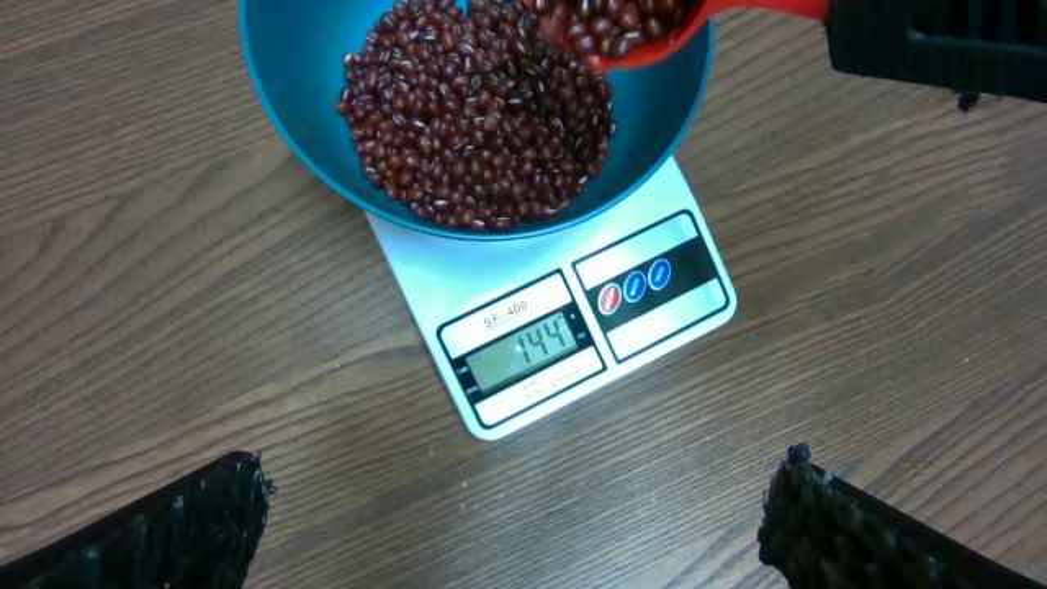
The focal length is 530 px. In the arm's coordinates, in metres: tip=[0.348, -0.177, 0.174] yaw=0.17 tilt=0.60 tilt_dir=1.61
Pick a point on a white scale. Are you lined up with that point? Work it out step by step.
White scale: pixel (547, 311)
Spot straight below the gripper: (493, 411)
Offset right in the image ≈ 0.026 m
Offset up in the image ≈ 0.048 m
Image right, in the arm's axes = (cos(yaw), sin(yaw)) = (cos(0.17), sin(0.17)) = (0.986, 0.169)
Image up, in the arm's axes = (-sin(yaw), cos(yaw)) = (-0.169, 0.986)
Move = offset right × image right + offset up × image up = 0.026 × (0.986, 0.169) + 0.048 × (-0.169, 0.986) = (0.018, 0.052) m
Goal = tip + move = (0.348, -0.177) + (0.018, 0.052) = (0.366, -0.125) m
Distance to move = √(0.018² + 0.052²) = 0.055 m
Lined up (within 0.02 m)? 0.055 ≥ 0.02, so no
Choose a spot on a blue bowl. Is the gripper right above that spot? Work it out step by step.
Blue bowl: pixel (300, 33)
Spot straight below the gripper: (493, 411)
Offset right in the image ≈ -0.081 m
Offset up in the image ≈ 0.153 m
Image right, in the arm's axes = (cos(yaw), sin(yaw)) = (cos(0.17), sin(0.17)) = (0.986, 0.169)
Image up, in the arm's axes = (-sin(yaw), cos(yaw)) = (-0.169, 0.986)
Move = offset right × image right + offset up × image up = -0.081 × (0.986, 0.169) + 0.153 × (-0.169, 0.986) = (-0.106, 0.137) m
Goal = tip + move = (0.348, -0.177) + (-0.106, 0.137) = (0.242, -0.040) m
Distance to move = √((-0.106)² + 0.137²) = 0.173 m
Lined up (within 0.02 m)? 0.173 ≥ 0.02, so no
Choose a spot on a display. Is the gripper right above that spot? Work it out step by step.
Display: pixel (529, 349)
Spot straight below the gripper: (493, 411)
Offset right in the image ≈ 0.017 m
Offset up in the image ≈ 0.030 m
Image right, in the arm's axes = (cos(yaw), sin(yaw)) = (cos(0.17), sin(0.17)) = (0.986, 0.169)
Image up, in the arm's axes = (-sin(yaw), cos(yaw)) = (-0.169, 0.986)
Move = offset right × image right + offset up × image up = 0.017 × (0.986, 0.169) + 0.030 × (-0.169, 0.986) = (0.012, 0.032) m
Goal = tip + move = (0.348, -0.177) + (0.012, 0.032) = (0.360, -0.145) m
Distance to move = √(0.012² + 0.032²) = 0.034 m
Lined up (within 0.02 m)? 0.034 ≥ 0.02, so no
